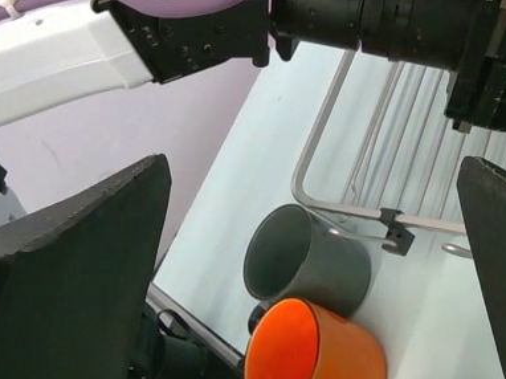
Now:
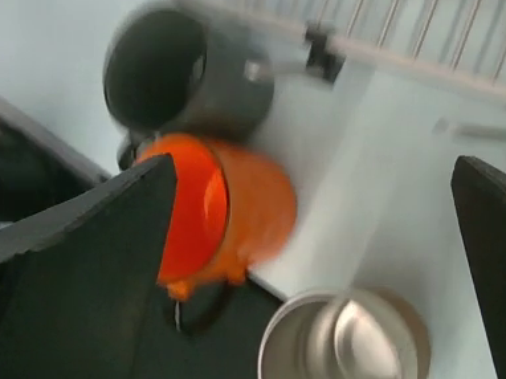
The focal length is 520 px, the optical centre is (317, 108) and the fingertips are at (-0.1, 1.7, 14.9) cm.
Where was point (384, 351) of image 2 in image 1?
out of view
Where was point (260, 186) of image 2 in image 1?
[351, 341]
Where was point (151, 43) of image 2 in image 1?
[277, 235]
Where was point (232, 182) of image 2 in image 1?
[325, 330]
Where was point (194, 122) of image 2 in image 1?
[302, 289]
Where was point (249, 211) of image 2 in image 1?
[338, 358]
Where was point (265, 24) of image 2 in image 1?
[351, 212]
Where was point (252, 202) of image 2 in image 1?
[341, 350]
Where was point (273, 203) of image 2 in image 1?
[363, 359]
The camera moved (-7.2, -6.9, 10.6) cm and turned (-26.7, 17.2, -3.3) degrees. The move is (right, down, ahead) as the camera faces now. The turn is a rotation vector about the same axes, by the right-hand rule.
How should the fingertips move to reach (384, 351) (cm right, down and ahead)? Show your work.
Match in image 1: out of view, so can't triangulate
Depth ~ 31.9 cm
Right of the camera ~ 4.2 cm
Down from the camera ~ 15.1 cm
Offset = (right, down, depth) - fingertips = (4.2, 15.1, 31.9) - (-0.1, 1.7, 14.9) = (4.3, 13.4, 17.0) cm
Is that point where the fingertips would close? no
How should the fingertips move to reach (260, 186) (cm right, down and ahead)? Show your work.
Match in image 1: (351, 341)
Lens distortion: small
With the camera's turn undone = (351, 341) rotated by (26.7, -17.2, 3.3) degrees = (188, 83)
Disparity in y = 83 - 186 = -103 px
Pixels from centre = 83 - 108 = -25 px
Depth = (focal length * move down - pixels from centre * move ahead) / disparity = (520 * (-6.9) - (-25) * 10.6) / (-103) = (-3588 - (-265)) / (-103) = -3323 / (-103) = 32.3 cm
Right of the camera = (x - centre x) * depth / focal length = (260 - 317) * 32.3 / 520 = -3.5 cm
Down from the camera = (y - centre y) * depth / focal length = (186 - 108) * 32.3 / 520 = 4.8 cm
Offset = (right, down, depth) - fingertips = (-3.5, 4.8, 32.3) - (-0.1, 1.7, 14.9) = (-3.4, 3.1, 17.4) cm
Is that point where the fingertips would close? no
